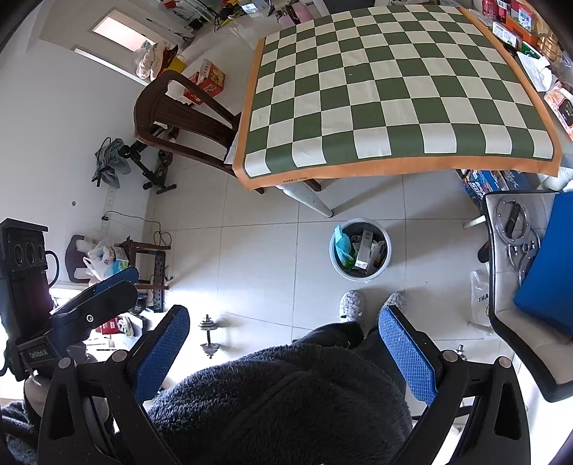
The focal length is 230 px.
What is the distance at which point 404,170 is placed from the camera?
44.0cm

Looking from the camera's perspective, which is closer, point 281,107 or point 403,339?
point 403,339

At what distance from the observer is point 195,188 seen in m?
1.82

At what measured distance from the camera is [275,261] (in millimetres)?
1327

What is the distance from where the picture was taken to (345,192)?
3.906 ft

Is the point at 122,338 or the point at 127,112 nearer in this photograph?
the point at 127,112

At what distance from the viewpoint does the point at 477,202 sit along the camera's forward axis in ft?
2.62

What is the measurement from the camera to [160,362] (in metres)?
0.08

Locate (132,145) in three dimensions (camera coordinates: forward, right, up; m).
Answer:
(1.635, -1.414, 0.819)

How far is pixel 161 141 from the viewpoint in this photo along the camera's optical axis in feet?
2.56

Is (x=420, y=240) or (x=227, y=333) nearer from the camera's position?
(x=420, y=240)

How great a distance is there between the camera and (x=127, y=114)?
171.3cm

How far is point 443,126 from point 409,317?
892 millimetres

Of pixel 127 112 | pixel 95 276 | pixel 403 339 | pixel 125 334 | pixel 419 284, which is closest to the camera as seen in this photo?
pixel 403 339

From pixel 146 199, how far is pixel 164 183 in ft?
0.85

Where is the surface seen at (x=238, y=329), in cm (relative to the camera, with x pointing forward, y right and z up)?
(137.2, -31.8, -63.5)

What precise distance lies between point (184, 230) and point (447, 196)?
1.88m

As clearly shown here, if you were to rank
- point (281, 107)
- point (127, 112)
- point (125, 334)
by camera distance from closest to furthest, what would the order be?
point (281, 107)
point (127, 112)
point (125, 334)

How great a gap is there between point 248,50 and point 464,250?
2.73 meters

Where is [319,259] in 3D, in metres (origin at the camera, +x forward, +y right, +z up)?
(1.203, 0.174, -0.143)

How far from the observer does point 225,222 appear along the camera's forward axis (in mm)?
1568

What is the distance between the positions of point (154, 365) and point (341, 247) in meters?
0.83

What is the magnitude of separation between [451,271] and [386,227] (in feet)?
1.32
